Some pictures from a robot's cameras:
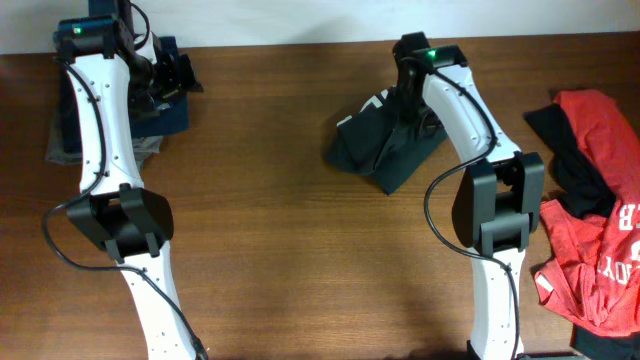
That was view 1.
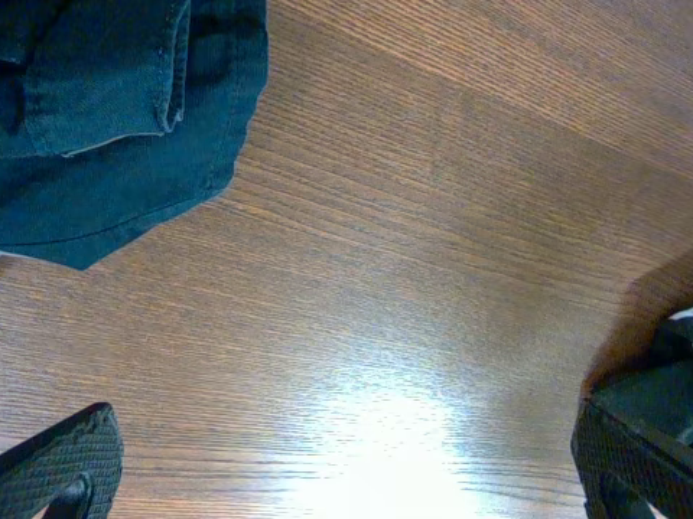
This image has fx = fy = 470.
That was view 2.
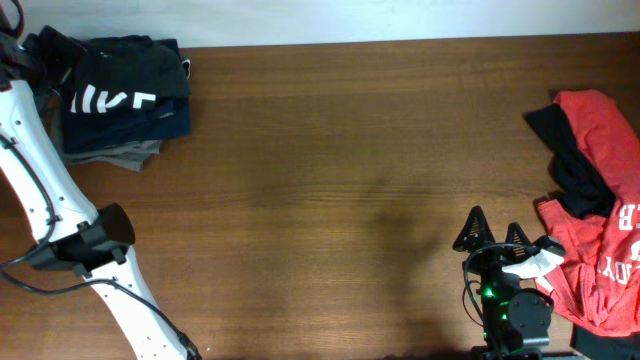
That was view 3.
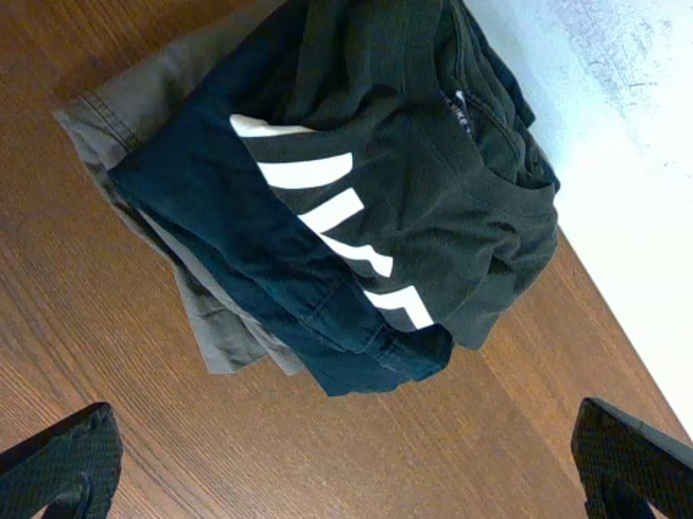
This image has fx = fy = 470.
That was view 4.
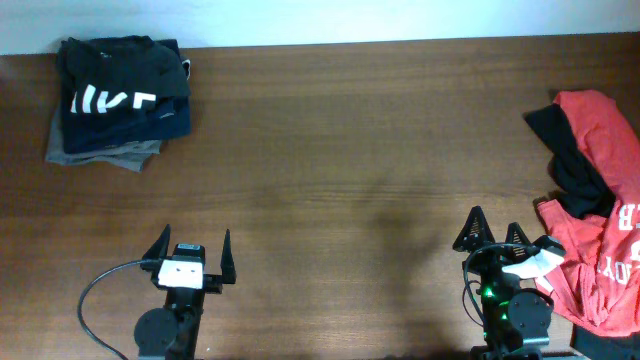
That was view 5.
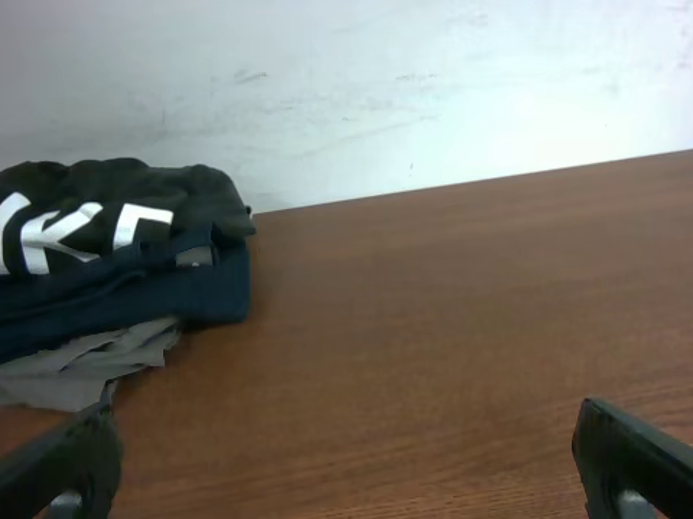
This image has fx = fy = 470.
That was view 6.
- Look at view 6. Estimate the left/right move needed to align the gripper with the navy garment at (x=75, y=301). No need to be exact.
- Left by 0.21 m.
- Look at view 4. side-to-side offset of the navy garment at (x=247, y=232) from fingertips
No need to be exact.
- Left by 0.06 m.
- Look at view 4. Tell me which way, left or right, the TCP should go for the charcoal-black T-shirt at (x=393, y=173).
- Right.
